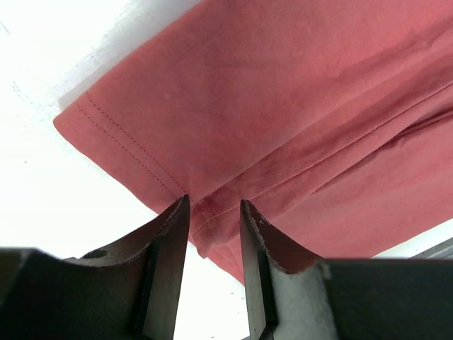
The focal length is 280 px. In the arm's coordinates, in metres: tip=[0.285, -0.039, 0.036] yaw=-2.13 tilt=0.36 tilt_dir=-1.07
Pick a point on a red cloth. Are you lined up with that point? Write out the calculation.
Red cloth: at (307, 109)
Where the gripper would land: (210, 186)
Offset right in the picture ≈ 0.054 m
Offset up in the picture ≈ 0.043 m
Picture right, in the arm's axes = (cos(yaw), sin(yaw)) = (cos(-2.13), sin(-2.13)) = (-0.531, -0.848)
Picture up, in the arm's axes = (-sin(yaw), cos(yaw)) = (0.848, -0.531)
Move = offset right × picture right + offset up × picture up = 0.054 × (-0.531, -0.848) + 0.043 × (0.848, -0.531) = (0.008, -0.069) m
New position = tip + move = (0.285, -0.039) + (0.008, -0.069) = (0.293, -0.108) m
Distance to move = √(0.008² + (-0.069)²) = 0.069 m
Lined up (within 0.02 m)? 0.069 ≥ 0.02, so no
